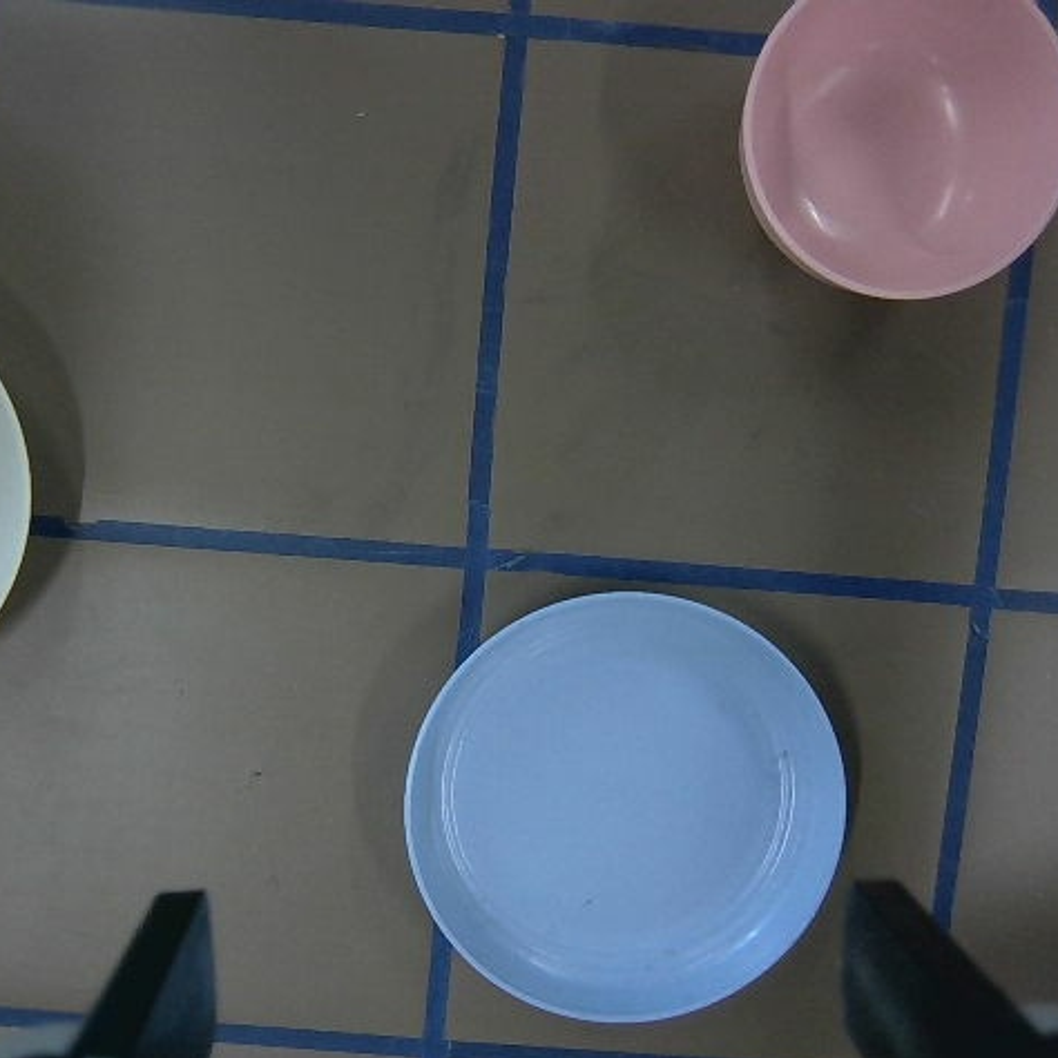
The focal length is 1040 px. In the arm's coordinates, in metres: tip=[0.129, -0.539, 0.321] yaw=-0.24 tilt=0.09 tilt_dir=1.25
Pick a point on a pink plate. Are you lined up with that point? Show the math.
Pink plate: pixel (909, 123)
Where the gripper would land: (469, 651)
Error right in the image ≈ 0.201 m
Error up in the image ≈ 0.231 m
Image right, in the arm's axes = (cos(yaw), sin(yaw)) = (cos(-0.24), sin(-0.24)) = (0.971, -0.238)
Image up, in the arm's axes = (-sin(yaw), cos(yaw)) = (0.238, 0.971)
Move = error right × image right + error up × image up = 0.201 × (0.971, -0.238) + 0.231 × (0.238, 0.971) = (0.250, 0.176) m
Goal = tip + move = (0.129, -0.539) + (0.250, 0.176) = (0.379, -0.363) m
Length of the move = √(0.250² + 0.176²) = 0.306 m
Lined up (within 0.02 m)? 0.306 ≥ 0.02, so no
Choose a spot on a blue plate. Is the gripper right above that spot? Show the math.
Blue plate: pixel (626, 791)
Where the gripper would land: (469, 651)
Error right in the image ≈ 0.073 m
Error up in the image ≈ -0.072 m
Image right, in the arm's axes = (cos(yaw), sin(yaw)) = (cos(-0.24), sin(-0.24)) = (0.971, -0.238)
Image up, in the arm's axes = (-sin(yaw), cos(yaw)) = (0.238, 0.971)
Move = error right × image right + error up × image up = 0.073 × (0.971, -0.238) + (-0.072) × (0.238, 0.971) = (0.054, -0.087) m
Goal = tip + move = (0.129, -0.539) + (0.054, -0.087) = (0.183, -0.626) m
Length of the move = √(0.054² + (-0.087)²) = 0.102 m
Lined up (within 0.02 m)? 0.102 ≥ 0.02, so no
